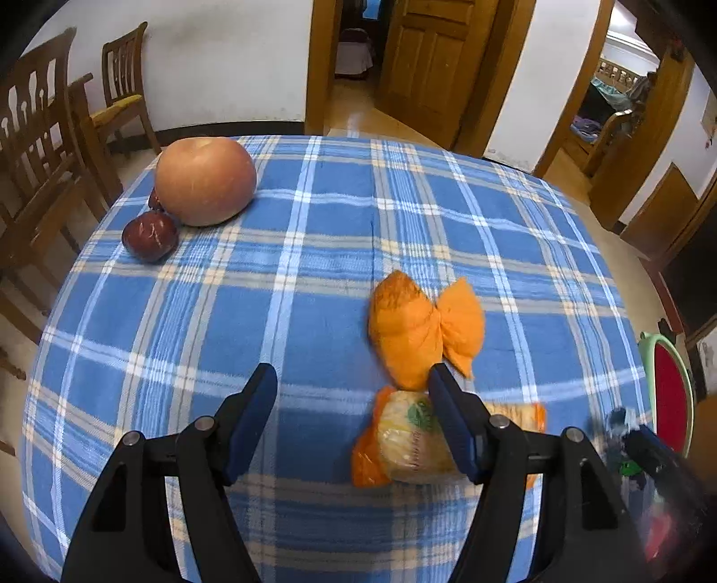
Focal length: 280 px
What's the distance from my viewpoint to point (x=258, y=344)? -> about 139 mm
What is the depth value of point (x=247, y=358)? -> about 134 mm
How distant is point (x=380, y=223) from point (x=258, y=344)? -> about 122 mm
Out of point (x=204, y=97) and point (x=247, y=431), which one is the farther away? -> point (x=204, y=97)
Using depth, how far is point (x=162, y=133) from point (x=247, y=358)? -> about 1923 mm
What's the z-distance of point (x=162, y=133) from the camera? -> about 1208 mm
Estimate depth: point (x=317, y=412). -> about 124 mm
